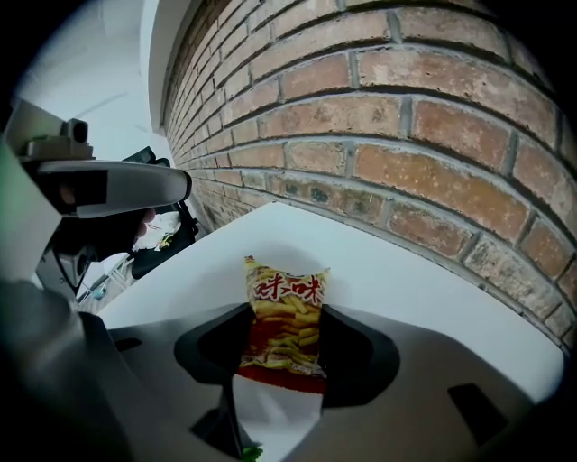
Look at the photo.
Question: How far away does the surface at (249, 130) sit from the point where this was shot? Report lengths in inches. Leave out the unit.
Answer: 9.6

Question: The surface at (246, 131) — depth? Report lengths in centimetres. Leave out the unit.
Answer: 25.1

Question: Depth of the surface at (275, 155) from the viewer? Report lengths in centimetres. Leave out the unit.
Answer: 23.8

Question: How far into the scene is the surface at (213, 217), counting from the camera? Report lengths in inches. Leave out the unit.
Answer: 35.4

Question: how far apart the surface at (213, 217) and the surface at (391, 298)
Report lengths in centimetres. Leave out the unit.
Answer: 103.2

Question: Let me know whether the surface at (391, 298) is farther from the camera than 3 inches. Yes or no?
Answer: yes

